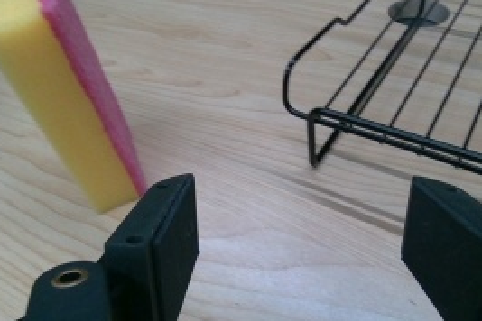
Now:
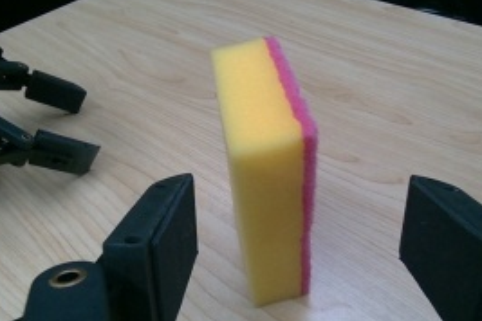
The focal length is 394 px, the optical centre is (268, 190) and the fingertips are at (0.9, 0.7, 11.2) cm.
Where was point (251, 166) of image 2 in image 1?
[6, 49]
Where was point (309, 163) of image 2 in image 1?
[64, 40]
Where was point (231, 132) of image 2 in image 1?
out of view
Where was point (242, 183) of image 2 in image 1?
[8, 68]
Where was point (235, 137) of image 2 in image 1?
out of view
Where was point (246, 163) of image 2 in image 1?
out of view
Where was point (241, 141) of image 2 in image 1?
out of view
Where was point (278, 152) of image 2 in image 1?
[23, 30]
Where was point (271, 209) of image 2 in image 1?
[52, 96]
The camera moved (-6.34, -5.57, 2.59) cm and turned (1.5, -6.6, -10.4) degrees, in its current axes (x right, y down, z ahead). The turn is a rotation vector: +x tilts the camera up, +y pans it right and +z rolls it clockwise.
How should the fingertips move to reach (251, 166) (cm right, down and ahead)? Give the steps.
Match in image 1: (6, 49)
Lens distortion: small
Without the rotation = (6, 49) rotated by (-1.5, 6.6, 10.4) degrees = (95, 31)
Parallax in x = 95 − 251 = -156 px
Pixels from centre = 95 − 268 = -173 px
Depth = (focal length × move right − pixels from centre × move ahead) / parallax = (394 × (-6.34) − (-173) × 2.59) / (-156) = (-2497.96 − (-448.07)) / (-156) = -2049.89 / (-156) = 13.1 cm
Right of the camera = (x − centre x) × depth / focal length = (251 − 268) × 13.1 / 394 = -0.6 cm
Down from the camera = (y − centre y) × depth / focal length = (166 − 190) × 13.1 / 394 = -0.8 cm
Offset = (right, down, depth) − fingertips = (-0.6, -0.8, 13.1) − (0.9, 0.7, 11.2) = (-1.5, -1.5, 1.9) cm
Would the fingertips close on that exact spot? no
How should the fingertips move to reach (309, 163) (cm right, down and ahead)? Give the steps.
Match in image 1: (64, 40)
Lens distortion: small
Without the rotation = (64, 40) rotated by (-1.5, 6.6, 10.4) degrees = (147, 30)
Parallax in x = 147 − 309 = -162 px
Pixels from centre = 147 − 268 = -121 px
Depth = (focal length × move right − pixels from centre × move ahead) / parallax = (394 × (-6.34) − (-121) × 2.59) / (-162) = (-2497.96 − (-313.39)) / (-162) = -2184.57 / (-162) = 13.5 cm
Right of the camera = (x − centre x) × depth / focal length = (309 − 268) × 13.5 / 394 = 1.4 cm
Down from the camera = (y − centre y) × depth / focal length = (163 − 190) × 13.5 / 394 = -0.9 cm
Offset = (right, down, depth) − fingertips = (1.4, -0.9, 13.5) − (0.9, 0.7, 11.2) = (0.5, -1.6, 2.3) cm
Would the fingertips close on that exact spot? no
